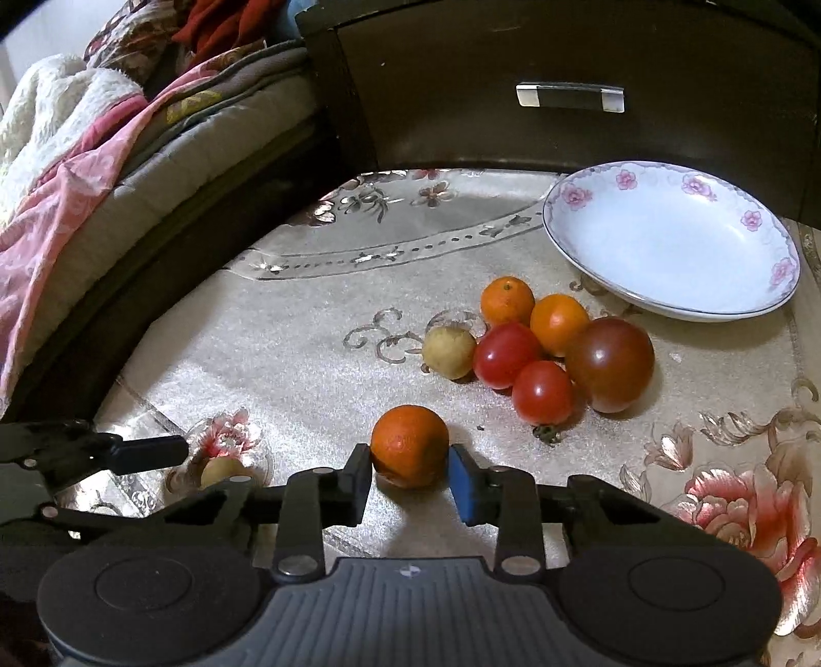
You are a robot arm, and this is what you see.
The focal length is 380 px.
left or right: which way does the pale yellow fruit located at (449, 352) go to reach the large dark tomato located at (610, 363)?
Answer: right
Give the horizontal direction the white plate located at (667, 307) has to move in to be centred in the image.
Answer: left
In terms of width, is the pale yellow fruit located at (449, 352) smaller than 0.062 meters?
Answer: yes
